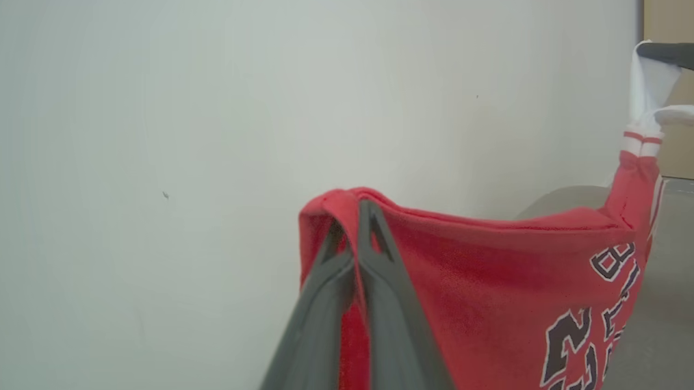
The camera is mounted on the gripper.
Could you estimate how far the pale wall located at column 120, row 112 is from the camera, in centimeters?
35.6 centimeters.
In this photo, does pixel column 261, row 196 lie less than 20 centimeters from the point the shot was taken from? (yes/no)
no
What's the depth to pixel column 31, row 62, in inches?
I'd estimate 12.4 inches.
